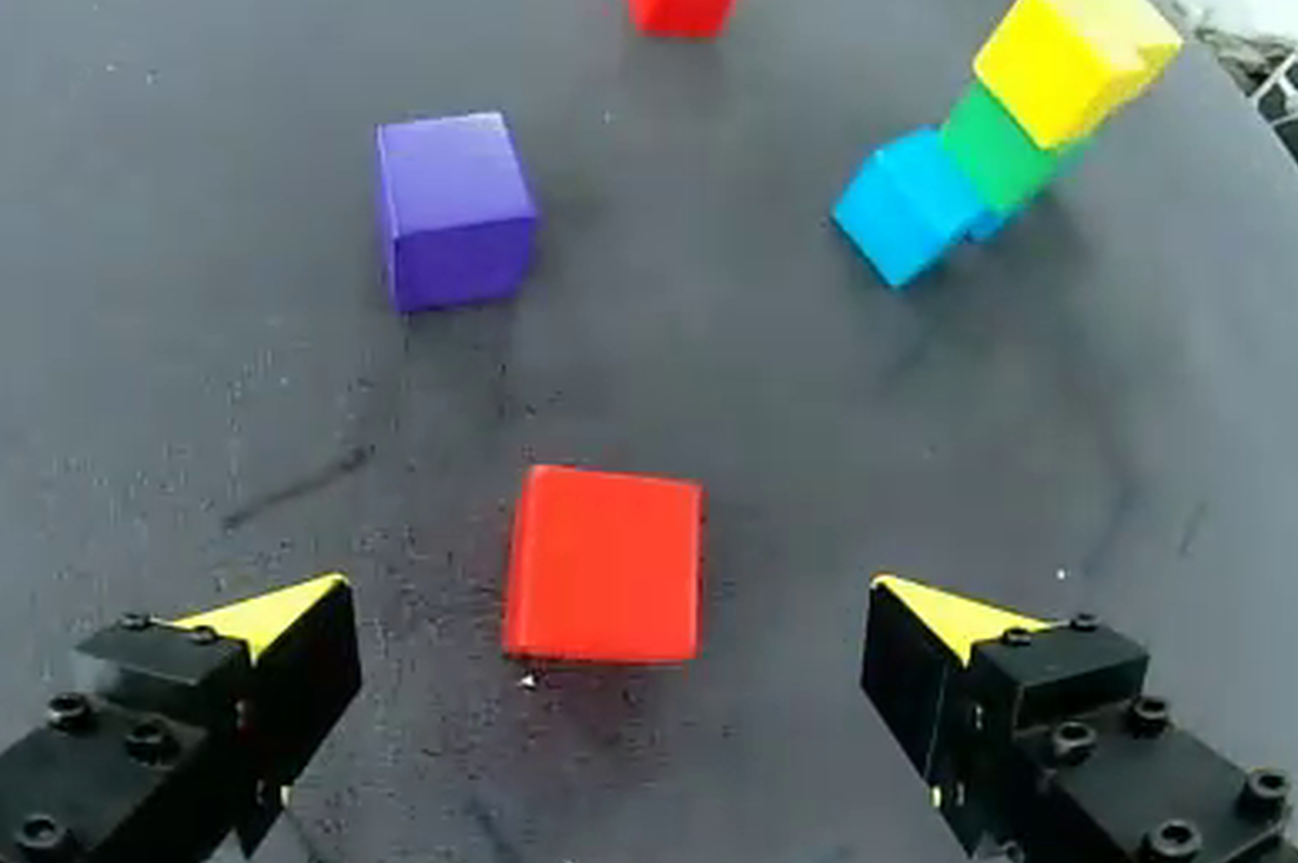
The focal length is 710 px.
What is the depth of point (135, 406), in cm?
12.4
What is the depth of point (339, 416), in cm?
13.6
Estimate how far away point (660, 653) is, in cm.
10.2
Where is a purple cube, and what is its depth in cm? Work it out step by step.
Location: (453, 209)
Edges: (379, 220), (532, 204)
Span in the image = √((532 - 379)² + (220 - 204)²) = 154 px
Actual span ≈ 3.0 cm
Depth = focal length × actual span / span in the image = 710 × 3.0 / 154 = 13.8 cm
